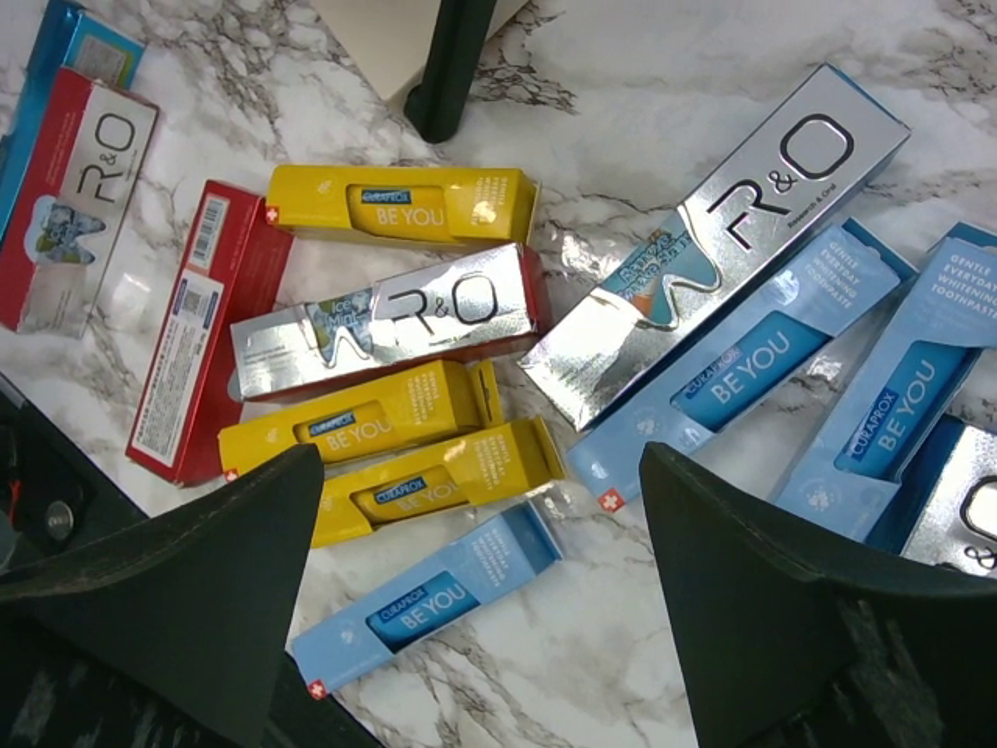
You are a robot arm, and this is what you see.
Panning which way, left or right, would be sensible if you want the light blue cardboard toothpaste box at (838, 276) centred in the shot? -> right
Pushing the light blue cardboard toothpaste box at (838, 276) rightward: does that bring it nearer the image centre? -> no
